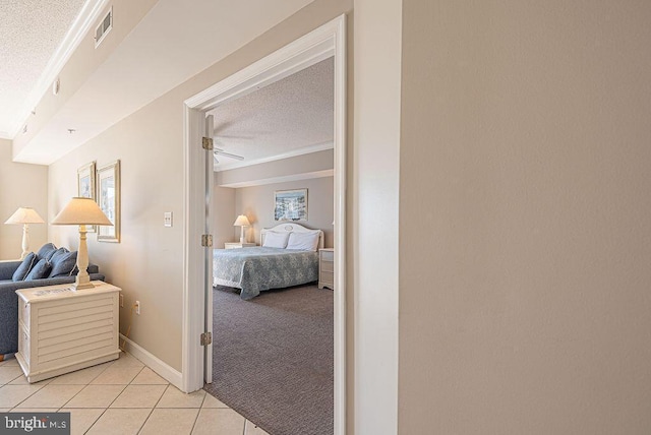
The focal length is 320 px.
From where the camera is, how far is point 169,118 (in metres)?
2.47

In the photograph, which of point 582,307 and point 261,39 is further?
point 261,39

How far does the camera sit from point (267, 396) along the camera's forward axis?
86.4 inches

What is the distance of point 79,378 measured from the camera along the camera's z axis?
247 centimetres

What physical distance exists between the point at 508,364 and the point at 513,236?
23 centimetres

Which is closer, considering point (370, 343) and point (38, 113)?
point (370, 343)

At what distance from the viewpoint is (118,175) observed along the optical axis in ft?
10.3

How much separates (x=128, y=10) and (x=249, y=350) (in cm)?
273

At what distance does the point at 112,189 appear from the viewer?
10.8 ft

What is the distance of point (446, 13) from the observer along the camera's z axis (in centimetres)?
66

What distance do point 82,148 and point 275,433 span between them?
4.24 metres

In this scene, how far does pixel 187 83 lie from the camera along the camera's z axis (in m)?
2.30

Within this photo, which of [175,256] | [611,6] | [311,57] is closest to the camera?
[611,6]

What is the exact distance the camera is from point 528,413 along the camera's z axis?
0.56 metres

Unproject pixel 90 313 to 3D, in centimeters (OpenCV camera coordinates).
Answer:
(-198, 81, 268)

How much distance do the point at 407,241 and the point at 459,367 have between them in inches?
10.5

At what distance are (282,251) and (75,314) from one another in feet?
11.7

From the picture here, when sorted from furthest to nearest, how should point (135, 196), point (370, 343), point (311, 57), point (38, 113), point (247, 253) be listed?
point (247, 253), point (38, 113), point (135, 196), point (311, 57), point (370, 343)

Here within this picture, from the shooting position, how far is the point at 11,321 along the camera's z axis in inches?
109

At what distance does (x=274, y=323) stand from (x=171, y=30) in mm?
3069

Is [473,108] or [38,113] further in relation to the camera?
[38,113]

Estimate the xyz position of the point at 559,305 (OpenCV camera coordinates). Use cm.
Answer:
(39, 15, 53)

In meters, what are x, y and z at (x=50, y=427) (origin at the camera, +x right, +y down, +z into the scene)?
(-1.64, 1.25, 1.89)
